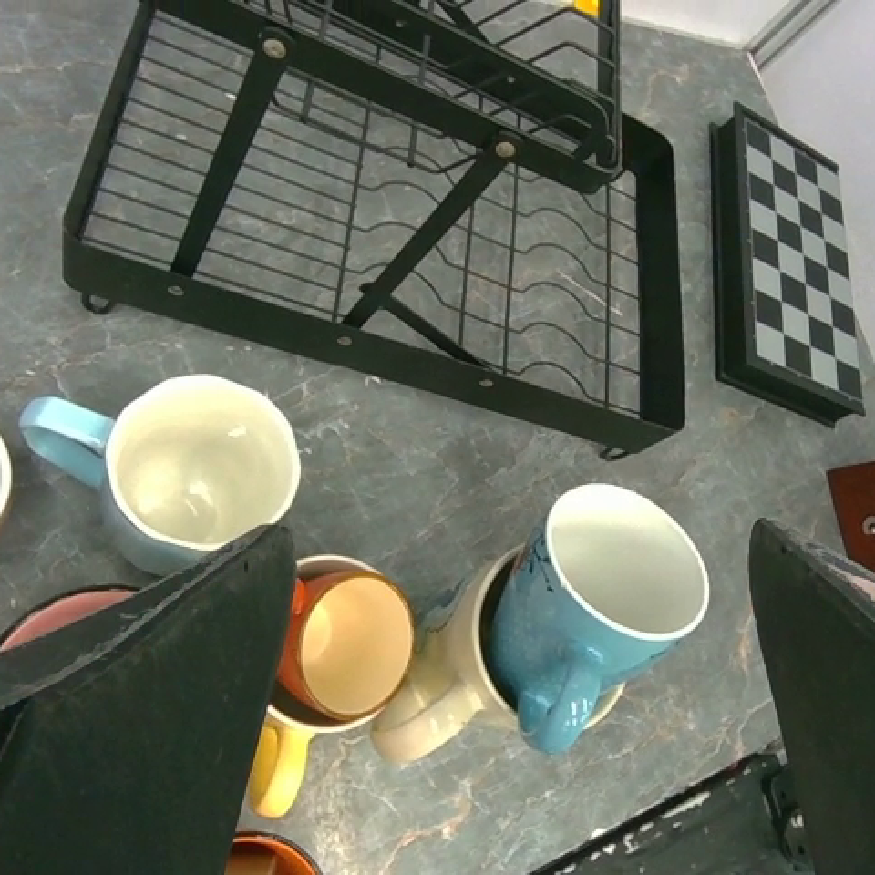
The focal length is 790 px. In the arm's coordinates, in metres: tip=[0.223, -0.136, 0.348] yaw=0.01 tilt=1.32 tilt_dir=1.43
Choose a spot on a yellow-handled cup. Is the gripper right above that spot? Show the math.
Yellow-handled cup: pixel (292, 724)
Where the gripper would land: (209, 690)
Error right in the image ≈ 0.021 m
Error up in the image ≈ -0.022 m
Image right, in the arm's axes = (cos(yaw), sin(yaw)) = (cos(0.01), sin(0.01)) = (1.000, 0.010)
Image up, in the arm's axes = (-sin(yaw), cos(yaw)) = (-0.010, 1.000)
Move = error right × image right + error up × image up = 0.021 × (1.000, 0.010) + (-0.022) × (-0.010, 1.000) = (0.021, -0.022) m
New position = tip + move = (0.223, -0.136) + (0.021, -0.022) = (0.244, -0.158) m
Distance to move = √(0.021² + (-0.022)²) = 0.030 m
Lined up (within 0.02 m)? 0.030 ≥ 0.02, so no
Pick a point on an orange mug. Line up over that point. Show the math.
Orange mug: pixel (347, 651)
Where the gripper would land: (209, 690)
Error right in the image ≈ 0.039 m
Error up in the image ≈ 0.009 m
Image right, in the arm's axes = (cos(yaw), sin(yaw)) = (cos(0.01), sin(0.01)) = (1.000, 0.010)
Image up, in the arm's axes = (-sin(yaw), cos(yaw)) = (-0.010, 1.000)
Move = error right × image right + error up × image up = 0.039 × (1.000, 0.010) + 0.009 × (-0.010, 1.000) = (0.039, 0.009) m
New position = tip + move = (0.223, -0.136) + (0.039, 0.009) = (0.262, -0.127) m
Distance to move = √(0.039² + 0.009²) = 0.040 m
Lined up to begin with (within 0.02 m)? 0.040 ≥ 0.02, so no
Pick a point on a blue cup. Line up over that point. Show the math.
Blue cup: pixel (615, 556)
Where the gripper would land: (209, 690)
Error right in the image ≈ 0.154 m
Error up in the image ≈ 0.054 m
Image right, in the arm's axes = (cos(yaw), sin(yaw)) = (cos(0.01), sin(0.01)) = (1.000, 0.010)
Image up, in the arm's axes = (-sin(yaw), cos(yaw)) = (-0.010, 1.000)
Move = error right × image right + error up × image up = 0.154 × (1.000, 0.010) + 0.054 × (-0.010, 1.000) = (0.153, 0.056) m
New position = tip + move = (0.223, -0.136) + (0.153, 0.056) = (0.376, -0.080) m
Distance to move = √(0.153² + 0.056²) = 0.163 m
Lined up to begin with (within 0.02 m)? 0.163 ≥ 0.02, so no
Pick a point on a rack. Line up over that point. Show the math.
Rack: pixel (287, 217)
Where the gripper would land: (209, 690)
Error right in the image ≈ 0.005 m
Error up in the image ≈ 0.299 m
Image right, in the arm's axes = (cos(yaw), sin(yaw)) = (cos(0.01), sin(0.01)) = (1.000, 0.010)
Image up, in the arm's axes = (-sin(yaw), cos(yaw)) = (-0.010, 1.000)
Move = error right × image right + error up × image up = 0.005 × (1.000, 0.010) + 0.299 × (-0.010, 1.000) = (0.002, 0.299) m
New position = tip + move = (0.223, -0.136) + (0.002, 0.299) = (0.225, 0.163) m
Distance to move = √(0.002² + 0.299²) = 0.299 m
Lined up to begin with (within 0.02 m)? 0.299 ≥ 0.02, so no
